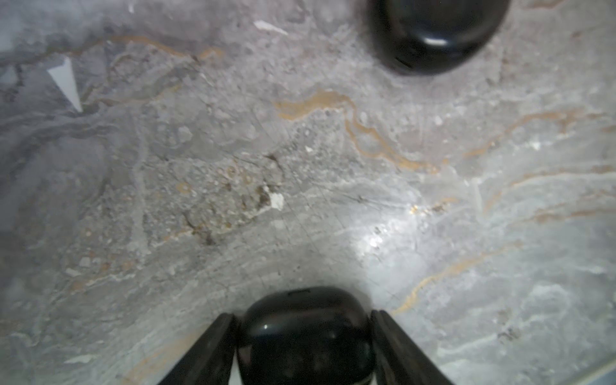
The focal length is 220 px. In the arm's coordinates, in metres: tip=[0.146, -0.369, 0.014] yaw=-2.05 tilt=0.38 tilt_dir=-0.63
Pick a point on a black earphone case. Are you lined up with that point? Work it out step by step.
Black earphone case: pixel (305, 333)
Spot straight below the gripper: (302, 319)
Offset right in the picture ≈ 0.001 m
Offset up in the picture ≈ 0.005 m, after correcting for the viewing angle (in raw pixels, the point is below the landing spot)
Picture right, in the arm's axes = (cos(yaw), sin(yaw)) = (cos(-2.05), sin(-2.05)) = (-0.461, -0.887)
Picture up, in the arm's axes = (-sin(yaw), cos(yaw)) = (0.887, -0.461)
Move = offset right × picture right + offset up × picture up = 0.001 × (-0.461, -0.887) + 0.005 × (0.887, -0.461) = (0.004, -0.003) m
New position = tip + move = (0.146, -0.369) + (0.004, -0.003) = (0.150, -0.372) m
Length of the move = √(0.004² + (-0.003)²) = 0.005 m
Lined up (within 0.02 m)? 0.005 < 0.02, so yes
